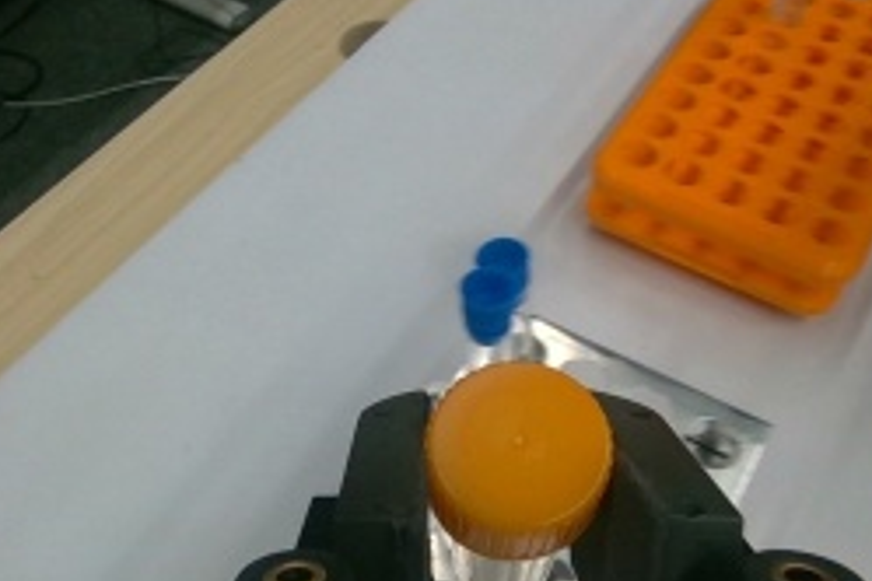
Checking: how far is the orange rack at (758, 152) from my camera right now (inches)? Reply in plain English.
The orange rack at (758, 152) has a depth from the camera of 13.7 in.
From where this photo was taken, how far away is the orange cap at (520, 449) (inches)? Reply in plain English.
Relative to the camera, the orange cap at (520, 449) sits at a depth of 3.6 in.
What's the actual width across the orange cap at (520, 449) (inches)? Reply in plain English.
The orange cap at (520, 449) has a width of 0.9 in.
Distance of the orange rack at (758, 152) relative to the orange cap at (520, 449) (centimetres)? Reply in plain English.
The real-world distance between the orange cap at (520, 449) and the orange rack at (758, 152) is approximately 31.7 cm.
